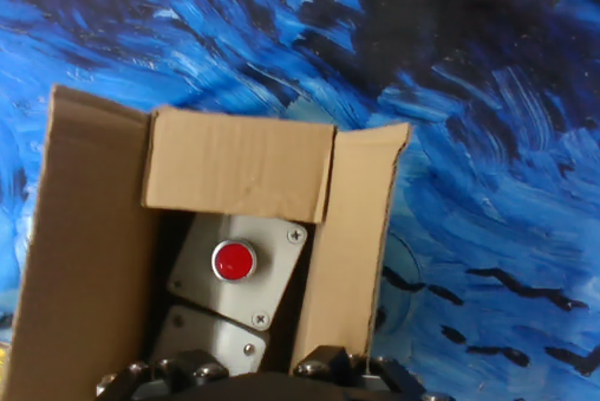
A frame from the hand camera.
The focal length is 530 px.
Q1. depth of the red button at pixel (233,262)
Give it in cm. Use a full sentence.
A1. The depth of the red button at pixel (233,262) is 33.6 cm.

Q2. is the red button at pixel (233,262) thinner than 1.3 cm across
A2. no

